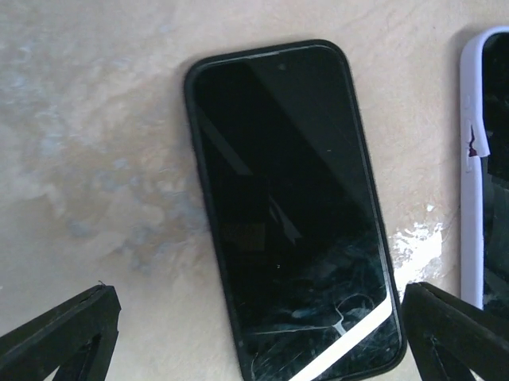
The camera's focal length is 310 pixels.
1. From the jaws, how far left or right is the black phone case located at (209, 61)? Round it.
2 cm to the left
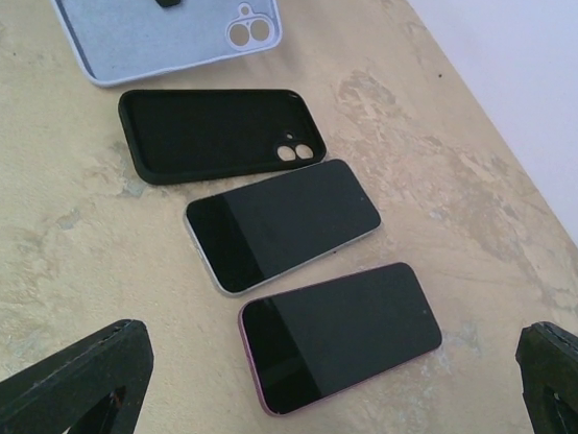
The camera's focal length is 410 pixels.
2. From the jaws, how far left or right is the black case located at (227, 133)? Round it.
8 cm to the left
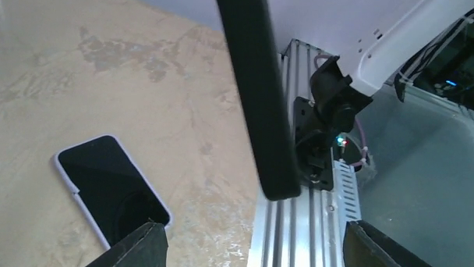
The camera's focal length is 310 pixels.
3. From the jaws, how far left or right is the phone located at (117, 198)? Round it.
16 cm to the left
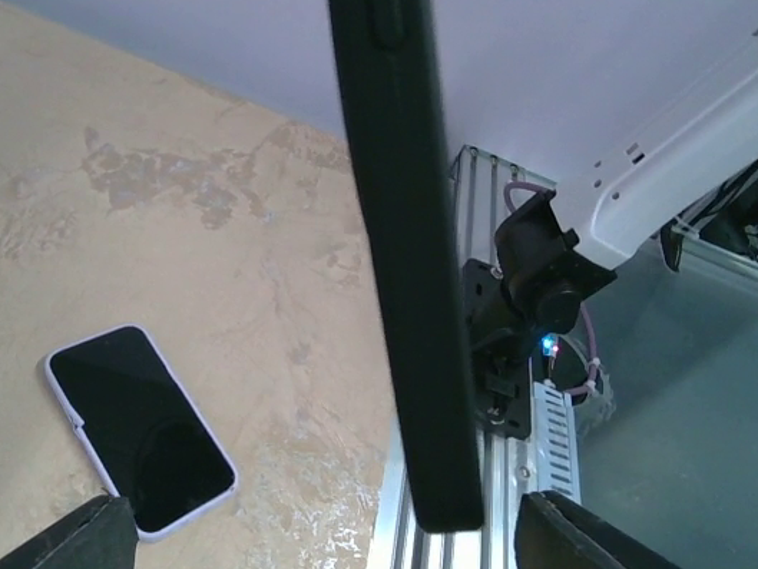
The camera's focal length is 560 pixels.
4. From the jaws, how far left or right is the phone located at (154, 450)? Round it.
11 cm to the left
